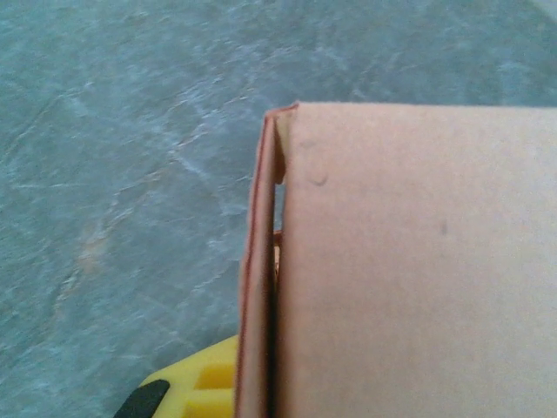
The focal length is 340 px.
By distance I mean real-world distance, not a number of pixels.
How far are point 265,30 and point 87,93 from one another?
13.3 centimetres

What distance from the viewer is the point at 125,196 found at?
0.16 m

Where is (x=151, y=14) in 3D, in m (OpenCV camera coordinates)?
(-0.079, -0.126, 0.219)

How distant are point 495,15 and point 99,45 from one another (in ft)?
1.33

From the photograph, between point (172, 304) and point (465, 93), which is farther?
point (465, 93)

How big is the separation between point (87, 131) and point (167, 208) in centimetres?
5.7

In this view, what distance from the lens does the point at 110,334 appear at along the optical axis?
133 mm

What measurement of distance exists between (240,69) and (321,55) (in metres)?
0.07

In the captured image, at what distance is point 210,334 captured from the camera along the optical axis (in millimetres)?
144

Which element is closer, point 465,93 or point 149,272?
point 149,272

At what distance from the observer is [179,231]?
0.16 m

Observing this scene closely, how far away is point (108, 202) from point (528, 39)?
0.45 m

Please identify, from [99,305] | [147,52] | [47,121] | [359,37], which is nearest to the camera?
[99,305]

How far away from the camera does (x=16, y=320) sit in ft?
0.41

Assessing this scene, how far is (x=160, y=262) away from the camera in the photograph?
151mm

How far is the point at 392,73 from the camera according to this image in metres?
0.27

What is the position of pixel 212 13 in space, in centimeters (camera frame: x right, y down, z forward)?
(-4.3, -13.7, 23.7)

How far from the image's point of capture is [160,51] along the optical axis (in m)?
0.21

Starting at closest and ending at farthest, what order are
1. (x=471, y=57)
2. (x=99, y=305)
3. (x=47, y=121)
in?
(x=99, y=305) < (x=47, y=121) < (x=471, y=57)

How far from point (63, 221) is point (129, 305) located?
47 millimetres

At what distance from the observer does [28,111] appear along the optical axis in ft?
0.54

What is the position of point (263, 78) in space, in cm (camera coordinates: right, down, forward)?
(-0.7, -8.5, 22.2)

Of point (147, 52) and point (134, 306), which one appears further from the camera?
point (147, 52)
